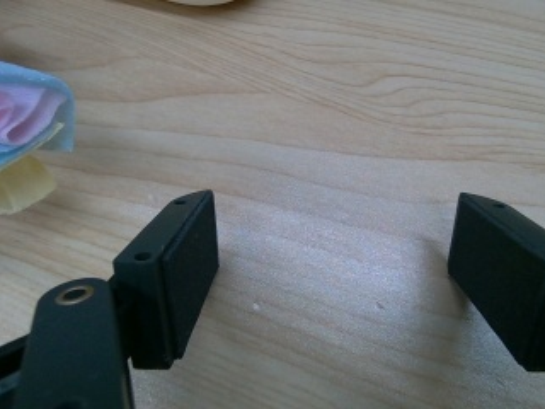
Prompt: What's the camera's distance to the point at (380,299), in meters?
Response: 0.098 meters

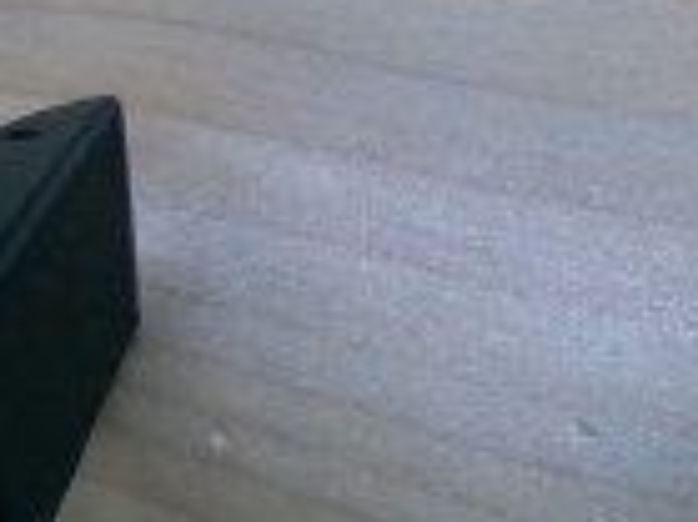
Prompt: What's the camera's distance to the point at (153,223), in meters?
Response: 0.110 meters

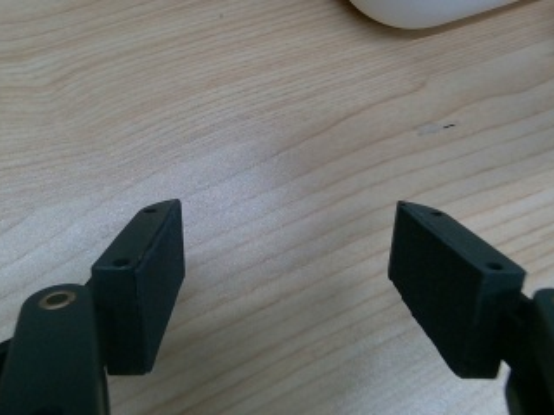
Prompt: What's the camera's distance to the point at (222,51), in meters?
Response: 0.148 meters

